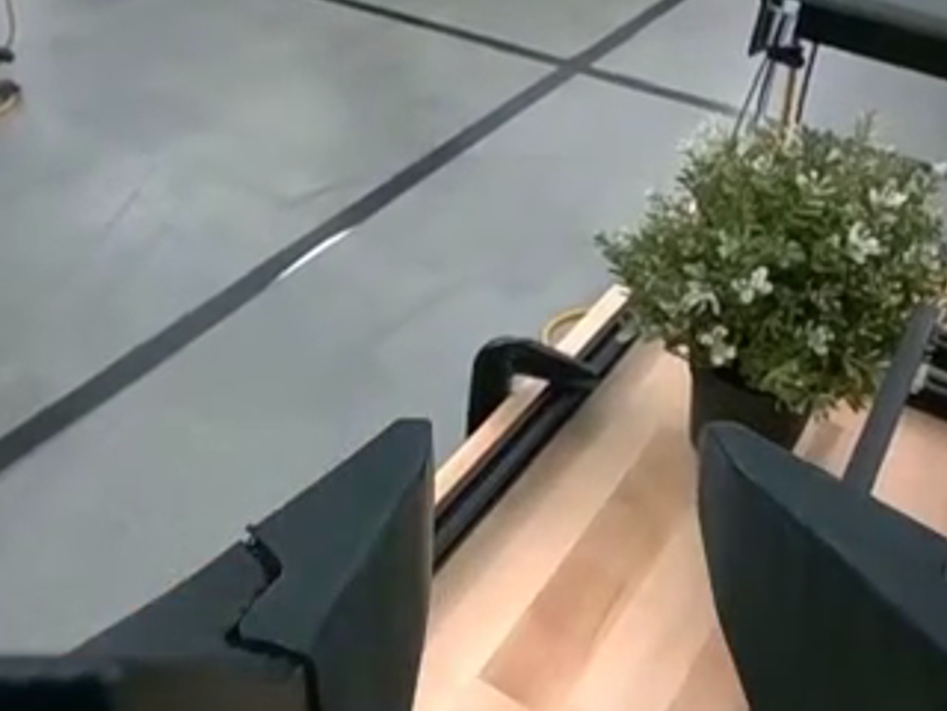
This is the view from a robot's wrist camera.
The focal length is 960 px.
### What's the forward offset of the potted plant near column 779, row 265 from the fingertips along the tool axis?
352 mm

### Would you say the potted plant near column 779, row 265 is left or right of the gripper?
right

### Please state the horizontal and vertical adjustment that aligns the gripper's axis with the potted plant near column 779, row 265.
right by 135 mm and down by 92 mm

